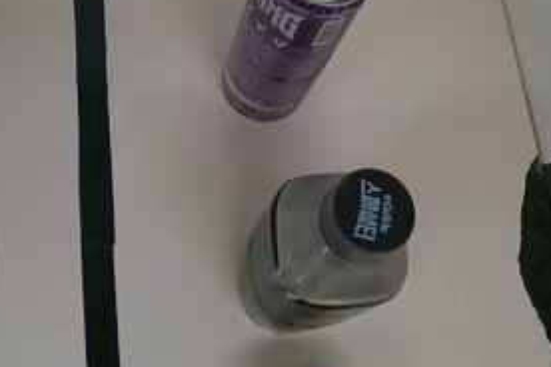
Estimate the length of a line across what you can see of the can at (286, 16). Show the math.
Real size ≈ 5.4 cm
Opposite edges: (248, 2), (341, 37)
Apparent size = √((341 - 248)² + (37 - 2)²) = 99 px
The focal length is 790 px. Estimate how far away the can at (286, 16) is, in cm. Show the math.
Distance = focal length · real size / apparent size = 790 · 5.4 / 99 = 43.1 cm
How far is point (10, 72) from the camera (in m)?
0.491
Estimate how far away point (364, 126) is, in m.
0.542
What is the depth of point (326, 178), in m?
0.382
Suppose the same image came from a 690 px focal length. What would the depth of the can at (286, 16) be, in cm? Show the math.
Distance = focal length · real size / apparent size = 690 · 5.4 / 99 = 37.6 cm
